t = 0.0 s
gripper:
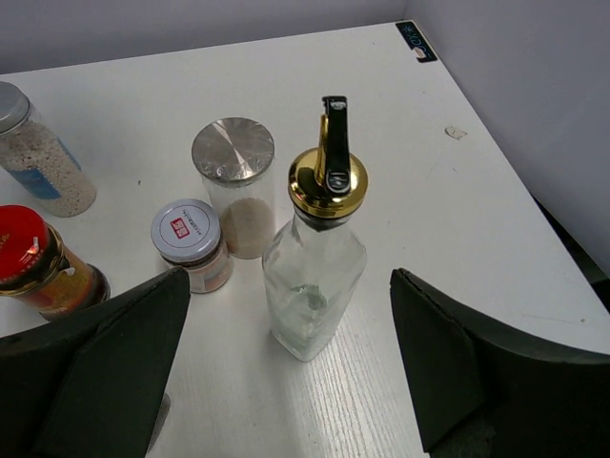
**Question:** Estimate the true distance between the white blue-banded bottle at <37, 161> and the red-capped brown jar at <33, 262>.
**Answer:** 14.3 centimetres.

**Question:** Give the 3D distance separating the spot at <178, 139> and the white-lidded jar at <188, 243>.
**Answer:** 23.7 centimetres.

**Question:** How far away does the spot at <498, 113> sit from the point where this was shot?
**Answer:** 53.7 centimetres.

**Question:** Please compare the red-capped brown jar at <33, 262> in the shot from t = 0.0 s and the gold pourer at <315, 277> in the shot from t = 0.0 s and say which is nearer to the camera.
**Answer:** The gold pourer.

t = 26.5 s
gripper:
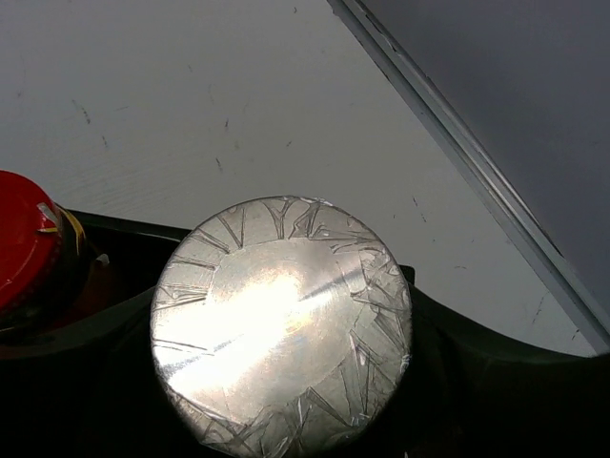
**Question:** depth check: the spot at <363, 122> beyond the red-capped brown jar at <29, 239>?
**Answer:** Yes.

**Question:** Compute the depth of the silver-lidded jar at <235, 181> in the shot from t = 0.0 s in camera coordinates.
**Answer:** 29.7 centimetres.

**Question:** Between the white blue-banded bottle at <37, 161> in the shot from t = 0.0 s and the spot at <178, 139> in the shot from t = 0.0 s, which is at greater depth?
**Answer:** The spot at <178, 139> in the shot from t = 0.0 s.

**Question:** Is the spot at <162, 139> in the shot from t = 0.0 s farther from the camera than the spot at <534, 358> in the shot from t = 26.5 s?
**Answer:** Yes.

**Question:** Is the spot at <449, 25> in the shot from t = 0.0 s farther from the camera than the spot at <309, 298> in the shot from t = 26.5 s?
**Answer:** Yes.

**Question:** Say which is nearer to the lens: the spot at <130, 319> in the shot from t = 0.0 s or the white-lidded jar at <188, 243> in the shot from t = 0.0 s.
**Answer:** The spot at <130, 319> in the shot from t = 0.0 s.

